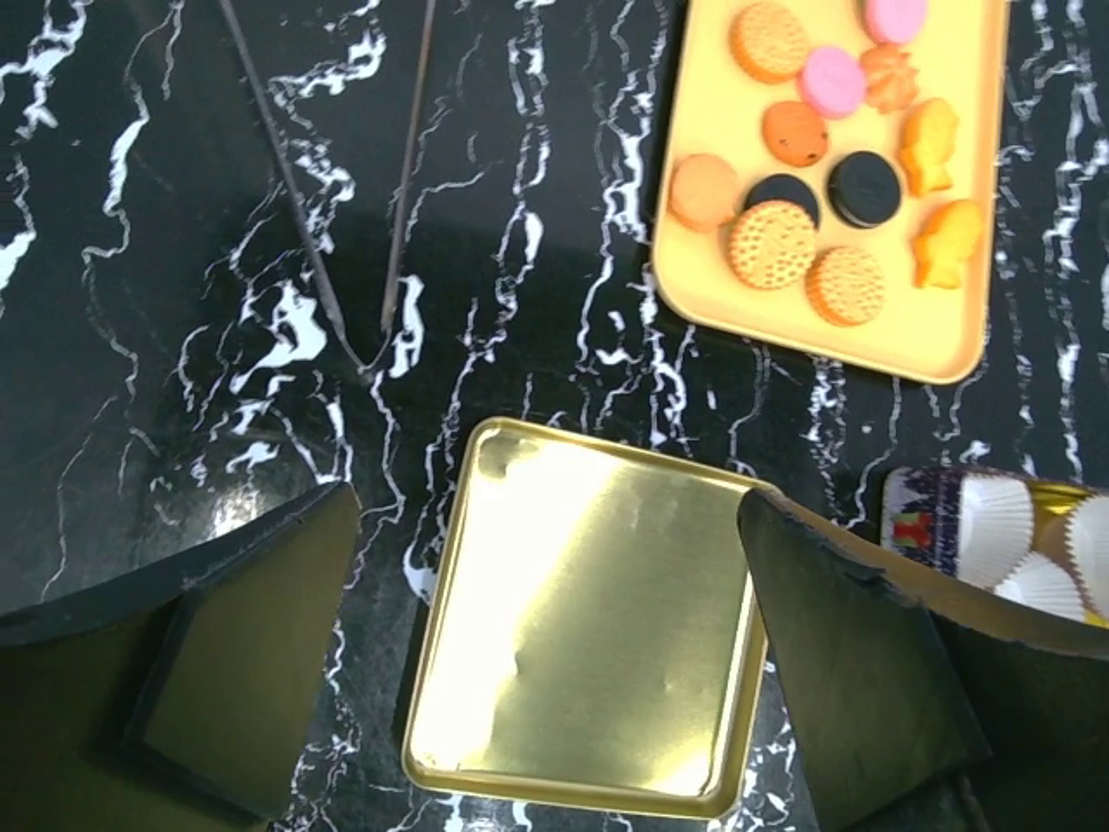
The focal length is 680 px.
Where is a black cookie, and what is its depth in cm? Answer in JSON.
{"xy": [863, 189], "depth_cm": 40.4}
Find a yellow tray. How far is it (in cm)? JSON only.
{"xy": [591, 671], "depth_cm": 34.1}
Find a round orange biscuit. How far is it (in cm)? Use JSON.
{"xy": [771, 243], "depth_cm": 37.1}
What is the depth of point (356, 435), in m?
0.326
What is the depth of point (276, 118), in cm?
33.3
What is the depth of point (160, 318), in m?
0.309
